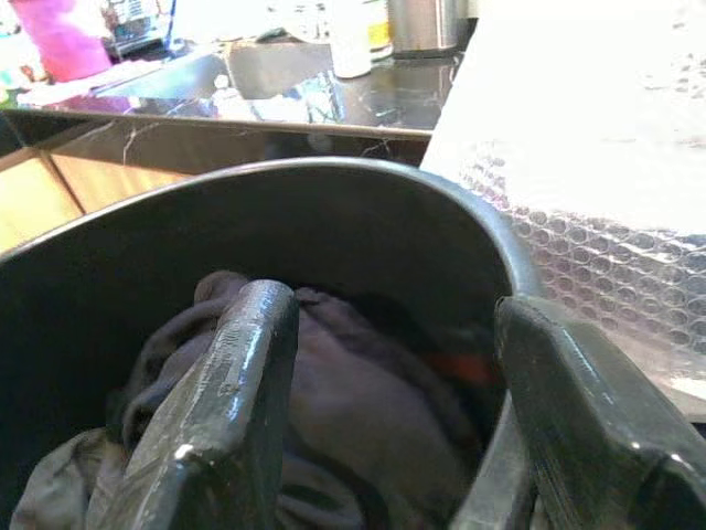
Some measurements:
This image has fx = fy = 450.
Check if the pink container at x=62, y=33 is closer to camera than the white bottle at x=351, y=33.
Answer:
No
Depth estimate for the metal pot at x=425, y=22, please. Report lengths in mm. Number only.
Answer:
687
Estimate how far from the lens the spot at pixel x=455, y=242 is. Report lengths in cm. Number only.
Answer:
20.8
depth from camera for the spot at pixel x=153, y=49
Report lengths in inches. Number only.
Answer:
50.4
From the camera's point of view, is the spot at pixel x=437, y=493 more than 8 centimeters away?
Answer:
Yes
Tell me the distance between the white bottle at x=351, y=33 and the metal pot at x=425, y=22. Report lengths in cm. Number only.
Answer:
11.7
